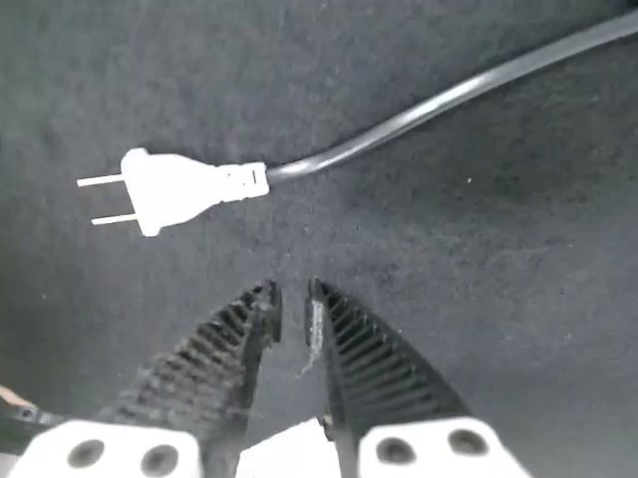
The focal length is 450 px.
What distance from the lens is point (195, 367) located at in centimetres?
9.5

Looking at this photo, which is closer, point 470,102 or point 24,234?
point 470,102

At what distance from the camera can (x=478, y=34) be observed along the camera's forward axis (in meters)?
0.111

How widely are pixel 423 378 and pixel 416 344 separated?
0.089 metres

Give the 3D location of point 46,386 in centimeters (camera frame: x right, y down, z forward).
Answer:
(-11.8, 6.9, 20.2)

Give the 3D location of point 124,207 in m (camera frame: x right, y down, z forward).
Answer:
(-0.060, -0.008, 0.144)

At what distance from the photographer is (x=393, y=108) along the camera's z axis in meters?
0.122

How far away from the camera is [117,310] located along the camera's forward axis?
0.172 meters

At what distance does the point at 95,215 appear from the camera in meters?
0.146

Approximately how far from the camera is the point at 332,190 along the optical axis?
0.452 ft

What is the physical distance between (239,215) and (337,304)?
0.046 meters

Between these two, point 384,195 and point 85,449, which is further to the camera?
point 384,195

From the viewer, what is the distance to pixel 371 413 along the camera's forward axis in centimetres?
8.4

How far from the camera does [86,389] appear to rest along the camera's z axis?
202 mm

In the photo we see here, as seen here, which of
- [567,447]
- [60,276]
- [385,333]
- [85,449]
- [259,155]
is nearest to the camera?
[85,449]

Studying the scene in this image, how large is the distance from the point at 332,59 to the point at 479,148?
49 mm

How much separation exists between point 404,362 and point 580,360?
0.406 feet
